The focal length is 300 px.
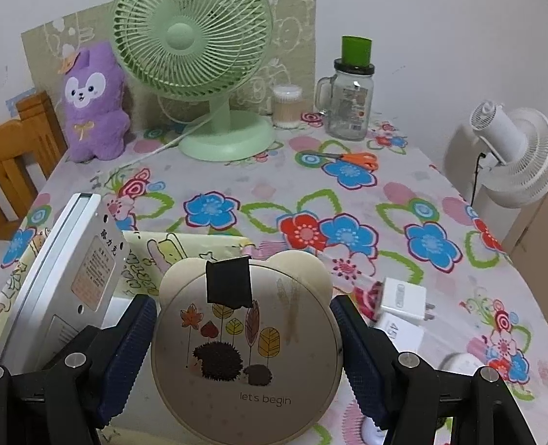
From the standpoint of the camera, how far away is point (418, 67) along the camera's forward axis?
585 millimetres

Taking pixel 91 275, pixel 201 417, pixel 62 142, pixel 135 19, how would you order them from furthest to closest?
pixel 62 142 > pixel 135 19 > pixel 91 275 > pixel 201 417

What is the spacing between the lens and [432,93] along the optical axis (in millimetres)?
636

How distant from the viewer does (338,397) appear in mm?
214

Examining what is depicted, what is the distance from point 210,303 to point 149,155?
0.45 metres

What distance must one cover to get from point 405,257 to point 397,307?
9.3 centimetres

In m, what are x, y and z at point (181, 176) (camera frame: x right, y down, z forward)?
(-0.141, -0.072, 0.440)

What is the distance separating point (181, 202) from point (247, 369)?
326 mm

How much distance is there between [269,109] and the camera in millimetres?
604

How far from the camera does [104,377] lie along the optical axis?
6.3cm

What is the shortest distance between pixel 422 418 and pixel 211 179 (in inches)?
16.37

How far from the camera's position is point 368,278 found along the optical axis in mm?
304

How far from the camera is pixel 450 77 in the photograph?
2.004 ft

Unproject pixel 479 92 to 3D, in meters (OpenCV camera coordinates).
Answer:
(0.594, -0.362, 0.645)

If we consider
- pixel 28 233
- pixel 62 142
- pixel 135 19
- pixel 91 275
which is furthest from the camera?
pixel 62 142

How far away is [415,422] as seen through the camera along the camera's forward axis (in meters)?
0.05

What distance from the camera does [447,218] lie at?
37.7cm

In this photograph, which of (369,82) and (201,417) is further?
(369,82)

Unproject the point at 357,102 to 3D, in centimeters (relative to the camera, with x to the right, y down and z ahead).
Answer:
(14.7, -20.5, 47.4)

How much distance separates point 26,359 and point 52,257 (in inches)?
1.80

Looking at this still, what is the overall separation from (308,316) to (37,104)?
0.64 metres

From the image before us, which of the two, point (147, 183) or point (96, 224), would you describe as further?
point (147, 183)

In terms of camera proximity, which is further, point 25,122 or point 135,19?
point 25,122
